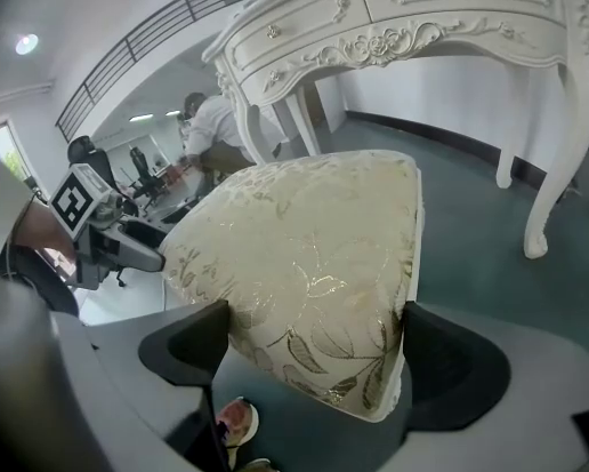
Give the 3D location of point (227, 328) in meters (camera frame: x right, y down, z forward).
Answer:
(-0.036, 0.050, 0.088)

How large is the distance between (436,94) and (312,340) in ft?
4.41

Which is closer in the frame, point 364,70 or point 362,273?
point 362,273

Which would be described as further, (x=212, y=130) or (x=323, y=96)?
(x=323, y=96)

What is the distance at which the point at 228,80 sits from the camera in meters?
0.41

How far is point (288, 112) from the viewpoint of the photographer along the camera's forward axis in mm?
1860

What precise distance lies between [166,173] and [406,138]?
186.20 inches

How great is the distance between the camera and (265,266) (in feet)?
0.33

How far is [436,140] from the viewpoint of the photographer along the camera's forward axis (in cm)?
81.1

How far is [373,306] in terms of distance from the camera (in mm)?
69

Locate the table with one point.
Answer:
(412, 10)

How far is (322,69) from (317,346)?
0.48 metres

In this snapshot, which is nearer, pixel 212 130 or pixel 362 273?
pixel 362 273

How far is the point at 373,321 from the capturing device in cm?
6.6

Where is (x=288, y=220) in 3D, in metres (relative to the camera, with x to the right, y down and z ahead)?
(-0.004, -0.010, 0.112)

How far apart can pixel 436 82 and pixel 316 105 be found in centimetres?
175.6

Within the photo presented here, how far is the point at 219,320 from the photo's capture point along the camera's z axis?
79 millimetres

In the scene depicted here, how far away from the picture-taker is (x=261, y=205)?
0.420 ft
